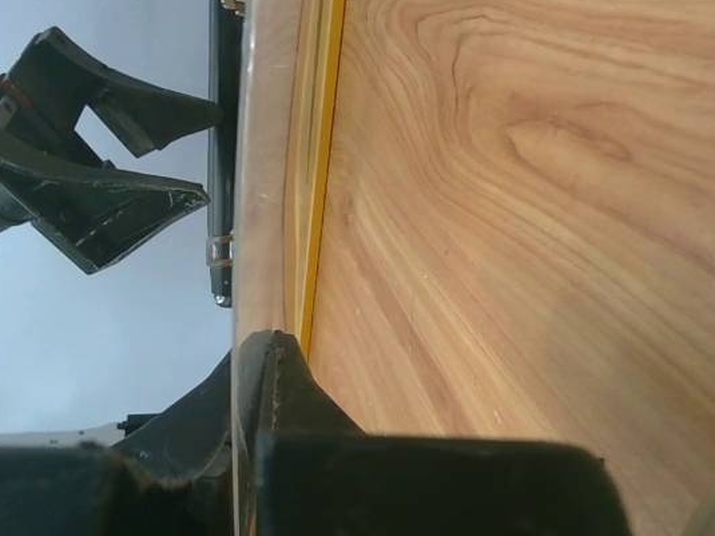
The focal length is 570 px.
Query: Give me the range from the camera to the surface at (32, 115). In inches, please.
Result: 12.8 in from the camera.
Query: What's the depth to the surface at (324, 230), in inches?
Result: Roughly 14.4 in.
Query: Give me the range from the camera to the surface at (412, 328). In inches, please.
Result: Roughly 8.8 in from the viewpoint.
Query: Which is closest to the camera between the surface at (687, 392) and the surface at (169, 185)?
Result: the surface at (687, 392)
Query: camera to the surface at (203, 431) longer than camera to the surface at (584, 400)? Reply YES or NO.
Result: NO
